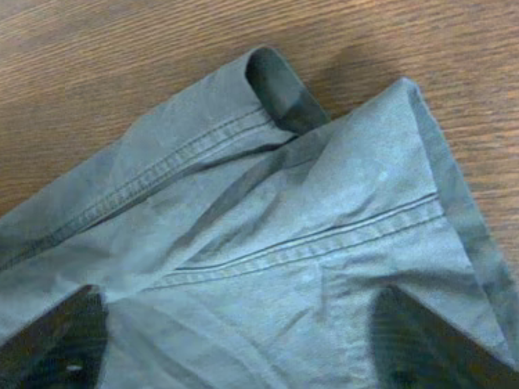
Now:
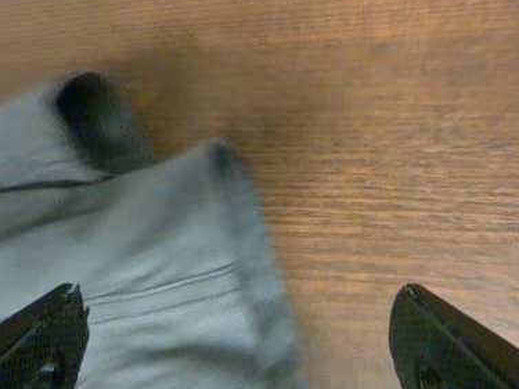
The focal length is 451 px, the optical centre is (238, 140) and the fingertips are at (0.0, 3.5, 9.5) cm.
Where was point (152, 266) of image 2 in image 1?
[359, 202]
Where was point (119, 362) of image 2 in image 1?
[341, 289]
